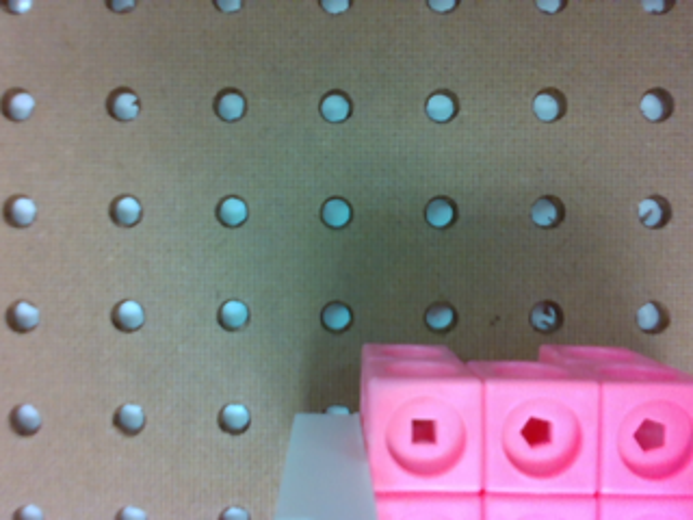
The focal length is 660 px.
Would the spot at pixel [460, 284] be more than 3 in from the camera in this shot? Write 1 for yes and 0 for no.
1
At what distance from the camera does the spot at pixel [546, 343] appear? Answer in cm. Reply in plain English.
The range from the camera to the spot at pixel [546, 343] is 16.1 cm.
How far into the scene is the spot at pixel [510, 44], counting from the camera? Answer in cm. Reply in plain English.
From where the picture was taken, the spot at pixel [510, 44] is about 15.7 cm away.
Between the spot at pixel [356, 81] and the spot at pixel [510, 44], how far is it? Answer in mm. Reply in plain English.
From the spot at pixel [510, 44] to the spot at pixel [356, 81] it is 37 mm.
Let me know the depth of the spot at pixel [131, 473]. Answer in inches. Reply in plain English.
The camera sees the spot at pixel [131, 473] at a depth of 6.4 in.
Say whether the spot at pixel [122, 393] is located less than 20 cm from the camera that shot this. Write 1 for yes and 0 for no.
1
